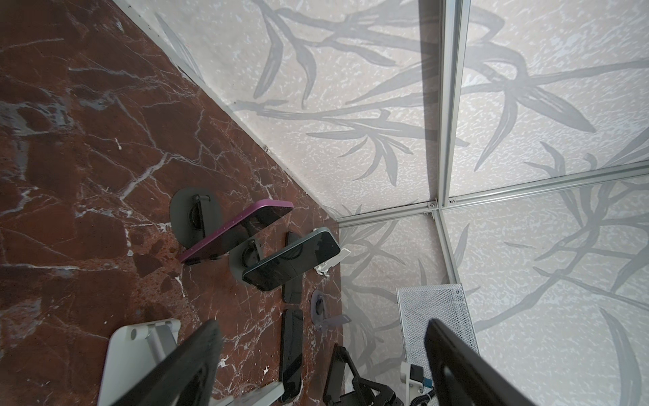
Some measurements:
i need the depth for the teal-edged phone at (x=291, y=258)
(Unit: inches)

Approximately 13.6 inches.

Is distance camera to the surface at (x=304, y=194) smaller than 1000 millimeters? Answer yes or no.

Yes.

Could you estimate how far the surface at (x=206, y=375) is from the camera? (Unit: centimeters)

Approximately 8.3 centimeters.

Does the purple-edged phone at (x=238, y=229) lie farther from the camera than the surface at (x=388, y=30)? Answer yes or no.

No.

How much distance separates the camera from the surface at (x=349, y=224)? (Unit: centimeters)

Approximately 92.5 centimeters.

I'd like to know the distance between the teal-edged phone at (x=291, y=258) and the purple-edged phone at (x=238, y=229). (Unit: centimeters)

Approximately 10.6 centimeters.

